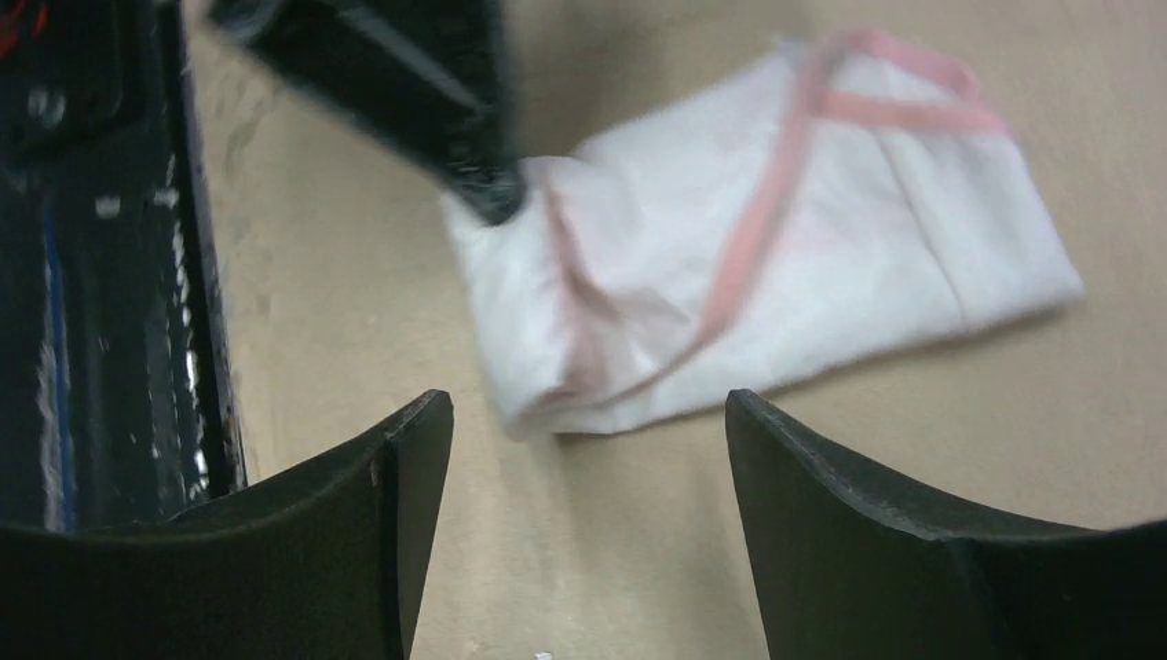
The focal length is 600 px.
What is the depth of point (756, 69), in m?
0.196
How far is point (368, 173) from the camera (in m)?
0.225
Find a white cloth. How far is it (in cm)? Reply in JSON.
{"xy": [796, 227], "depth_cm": 18.5}
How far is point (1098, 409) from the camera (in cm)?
15.9
